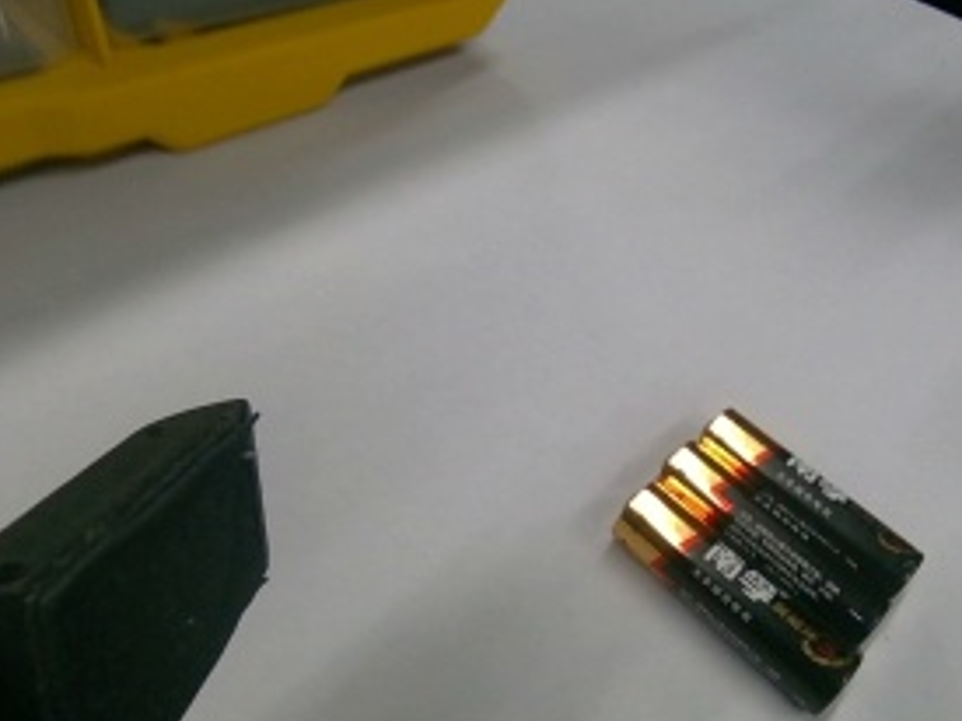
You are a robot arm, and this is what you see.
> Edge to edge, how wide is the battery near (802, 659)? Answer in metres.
About 0.012 m across.
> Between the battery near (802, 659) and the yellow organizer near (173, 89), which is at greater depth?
It's the yellow organizer.
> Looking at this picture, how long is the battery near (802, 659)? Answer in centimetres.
4.8 cm or so.
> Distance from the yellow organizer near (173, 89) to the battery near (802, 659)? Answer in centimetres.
I get 20.1 cm.
